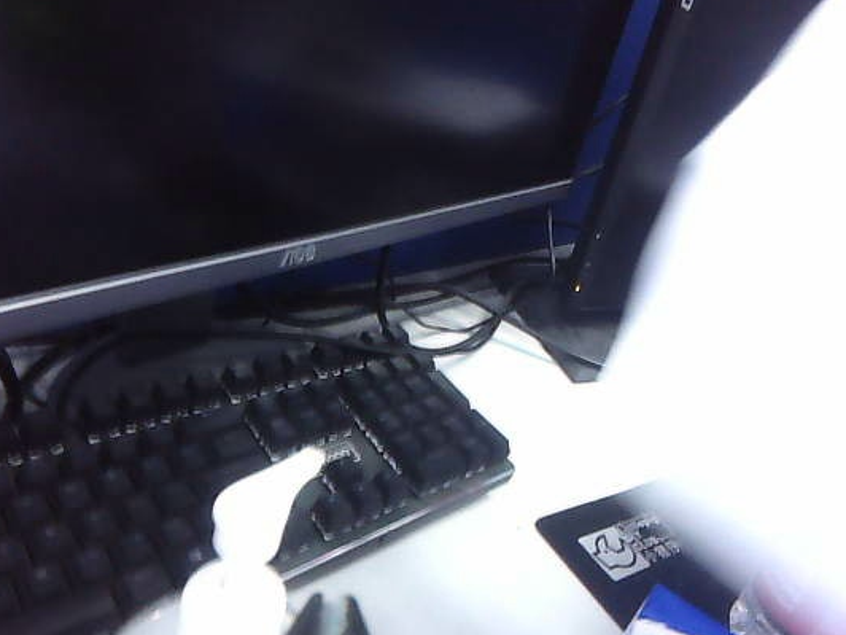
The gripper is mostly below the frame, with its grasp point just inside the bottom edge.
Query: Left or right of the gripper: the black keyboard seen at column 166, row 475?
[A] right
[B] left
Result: [B]
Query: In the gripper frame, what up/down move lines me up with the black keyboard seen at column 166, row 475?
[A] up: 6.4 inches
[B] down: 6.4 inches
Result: [B]
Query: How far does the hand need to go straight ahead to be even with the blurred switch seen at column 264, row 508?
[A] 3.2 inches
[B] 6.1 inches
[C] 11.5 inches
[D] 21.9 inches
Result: [A]
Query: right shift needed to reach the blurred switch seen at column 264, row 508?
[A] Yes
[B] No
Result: [B]
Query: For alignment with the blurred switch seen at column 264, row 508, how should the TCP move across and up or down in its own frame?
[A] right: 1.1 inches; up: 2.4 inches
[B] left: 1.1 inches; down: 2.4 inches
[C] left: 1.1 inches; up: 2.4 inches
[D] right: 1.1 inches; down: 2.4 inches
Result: [B]
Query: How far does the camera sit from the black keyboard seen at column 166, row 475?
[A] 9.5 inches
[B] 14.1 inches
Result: [B]
